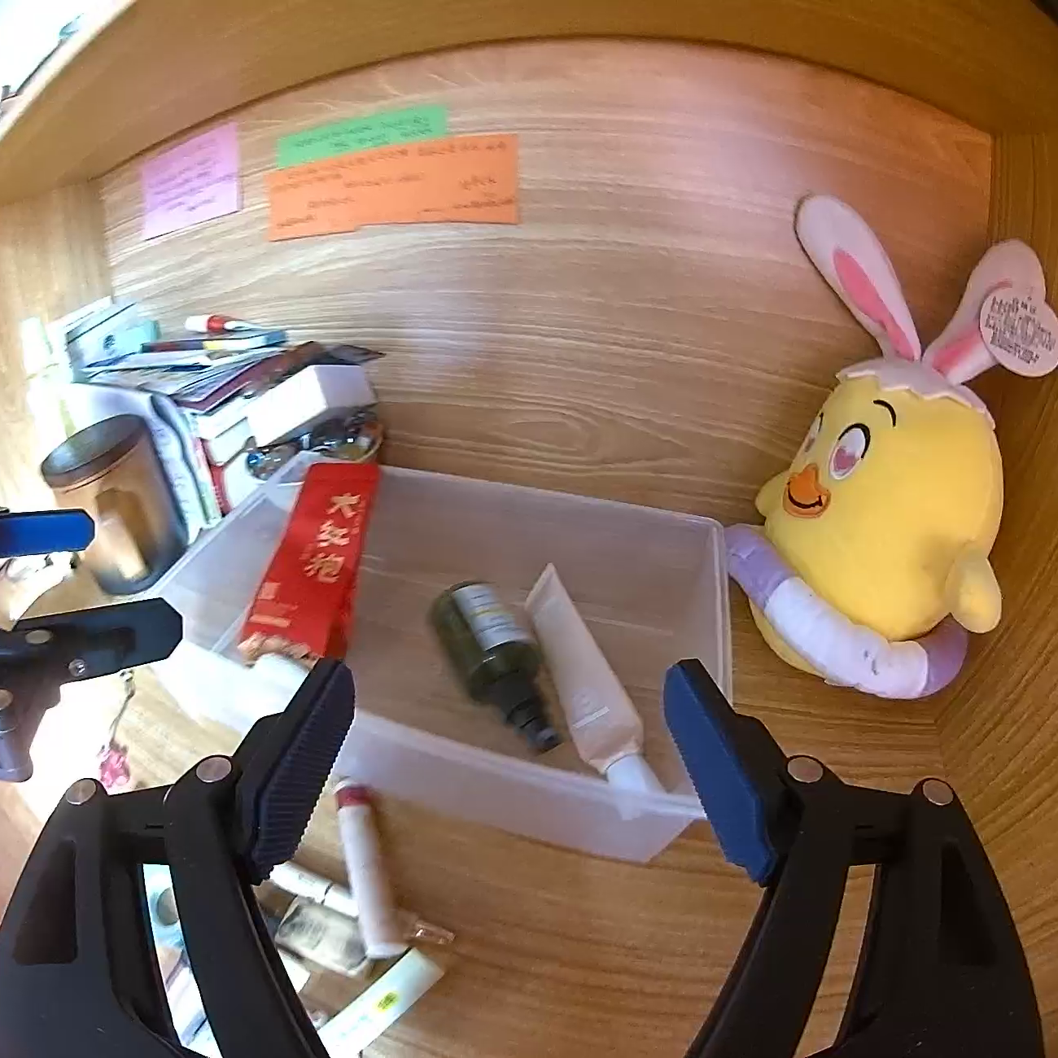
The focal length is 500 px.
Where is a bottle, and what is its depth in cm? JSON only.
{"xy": [495, 655], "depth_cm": 22.3}
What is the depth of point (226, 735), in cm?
22.5
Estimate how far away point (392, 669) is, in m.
0.265
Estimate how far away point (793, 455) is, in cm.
31.1
